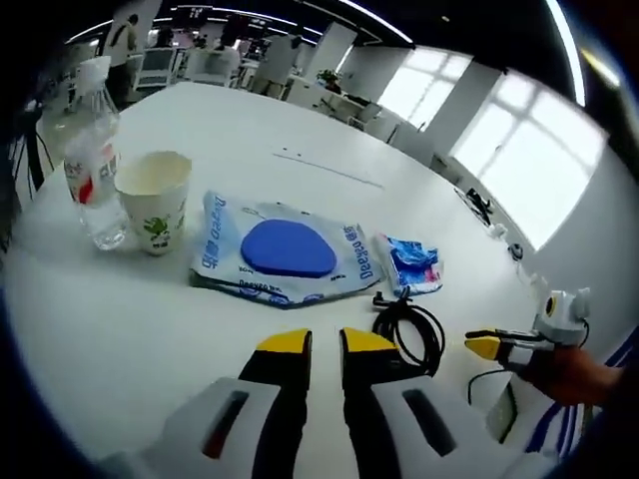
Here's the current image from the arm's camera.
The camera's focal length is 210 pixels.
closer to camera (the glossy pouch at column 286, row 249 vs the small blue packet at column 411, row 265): glossy pouch
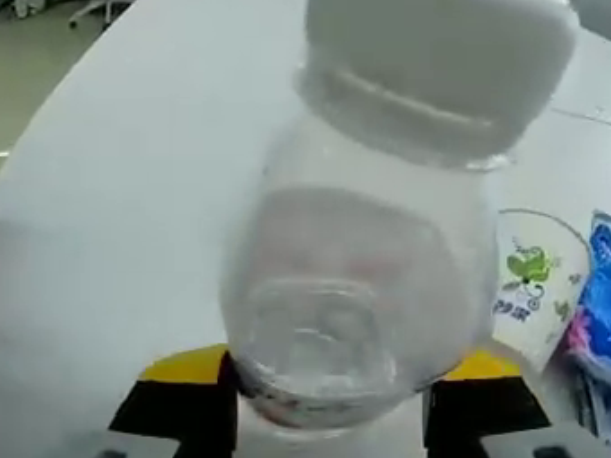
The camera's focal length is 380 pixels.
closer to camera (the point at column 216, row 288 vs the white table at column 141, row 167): point at column 216, row 288
